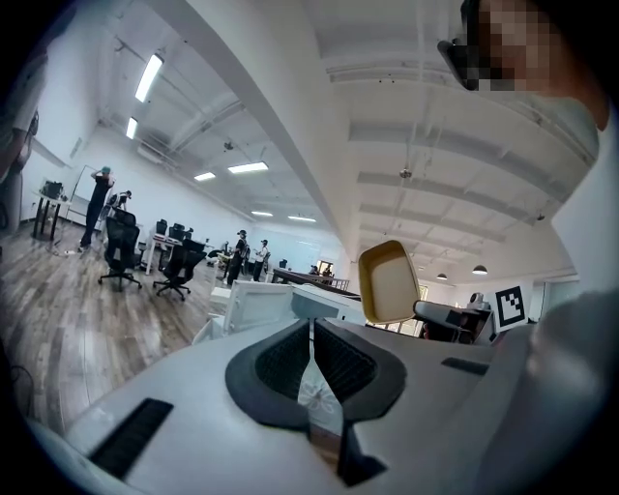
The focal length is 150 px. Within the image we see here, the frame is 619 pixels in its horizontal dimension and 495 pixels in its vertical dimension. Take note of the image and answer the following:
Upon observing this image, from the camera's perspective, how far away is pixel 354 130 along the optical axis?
2236 millimetres

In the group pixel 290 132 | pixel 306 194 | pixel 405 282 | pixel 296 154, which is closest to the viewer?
pixel 405 282

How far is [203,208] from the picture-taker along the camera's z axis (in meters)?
5.145

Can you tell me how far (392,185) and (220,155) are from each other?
5048 millimetres

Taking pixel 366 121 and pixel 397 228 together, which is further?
pixel 397 228

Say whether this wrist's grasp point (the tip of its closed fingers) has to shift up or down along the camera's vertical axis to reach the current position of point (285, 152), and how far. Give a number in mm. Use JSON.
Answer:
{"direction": "up", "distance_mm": 1026}

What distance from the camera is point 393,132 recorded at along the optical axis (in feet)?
6.568

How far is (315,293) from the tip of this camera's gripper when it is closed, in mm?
726

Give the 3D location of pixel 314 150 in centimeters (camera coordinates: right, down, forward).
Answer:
(3.9, -113.5, 152.7)

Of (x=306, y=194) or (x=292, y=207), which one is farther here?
(x=292, y=207)

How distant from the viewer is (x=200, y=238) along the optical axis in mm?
5177

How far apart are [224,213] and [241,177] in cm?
200.1

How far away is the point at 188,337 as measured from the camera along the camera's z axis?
1.179 m

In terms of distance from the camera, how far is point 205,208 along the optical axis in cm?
521.3

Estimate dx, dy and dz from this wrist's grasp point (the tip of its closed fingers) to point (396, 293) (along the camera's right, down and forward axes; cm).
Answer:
(15.8, 3.8, 14.8)

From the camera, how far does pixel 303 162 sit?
4.742 feet

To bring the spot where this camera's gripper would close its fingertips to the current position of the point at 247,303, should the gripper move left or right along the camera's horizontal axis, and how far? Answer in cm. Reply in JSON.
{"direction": "left", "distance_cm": 27.8}

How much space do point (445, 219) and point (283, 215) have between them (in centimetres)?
613.0

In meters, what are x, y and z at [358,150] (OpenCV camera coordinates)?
(0.990, -2.052, 2.684)

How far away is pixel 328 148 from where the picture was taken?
1.796 m

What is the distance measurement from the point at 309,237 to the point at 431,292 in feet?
18.880

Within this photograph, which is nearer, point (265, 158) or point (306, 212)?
point (265, 158)

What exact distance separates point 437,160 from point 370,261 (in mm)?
3575

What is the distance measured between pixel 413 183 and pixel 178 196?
754.1 cm

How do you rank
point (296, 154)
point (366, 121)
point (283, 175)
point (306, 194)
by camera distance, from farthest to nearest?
1. point (306, 194)
2. point (283, 175)
3. point (366, 121)
4. point (296, 154)

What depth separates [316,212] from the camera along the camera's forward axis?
586.1 centimetres

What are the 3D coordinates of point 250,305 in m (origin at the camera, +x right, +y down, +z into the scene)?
(-0.262, 0.252, 0.585)
